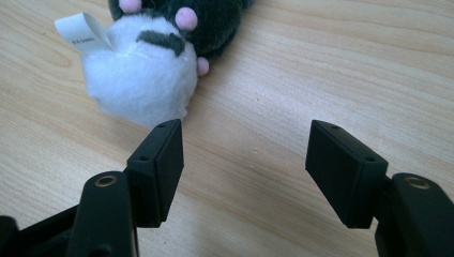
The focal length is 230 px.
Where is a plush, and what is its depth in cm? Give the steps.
Pixel: (170, 34)
Edge pixels: (113, 19), (207, 72)
Size in the image = sqrt((207 - 113)**2 + (72 - 19)**2) = 108 px
True size ~ 5.1 cm
Depth = focal length * true size / size in the image = 230 * 5.1 / 108 = 10.9 cm
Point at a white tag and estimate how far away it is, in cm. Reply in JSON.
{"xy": [80, 30], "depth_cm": 8.5}
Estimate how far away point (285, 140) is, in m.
0.137
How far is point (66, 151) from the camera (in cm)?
13.9
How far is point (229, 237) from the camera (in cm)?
12.5
